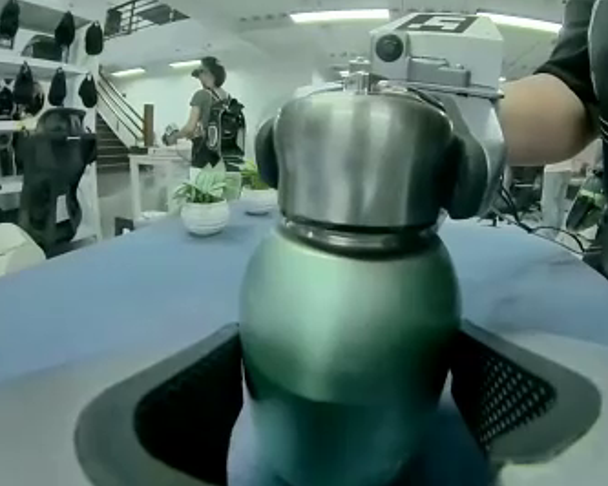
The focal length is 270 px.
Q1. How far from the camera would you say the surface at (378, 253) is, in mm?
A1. I'd estimate 79 mm.

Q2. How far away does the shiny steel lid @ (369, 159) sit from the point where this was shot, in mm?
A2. The depth is 67 mm.

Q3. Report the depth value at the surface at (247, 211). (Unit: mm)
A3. Looks like 456 mm.

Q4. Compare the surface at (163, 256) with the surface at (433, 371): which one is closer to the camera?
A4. The surface at (433, 371) is closer to the camera.

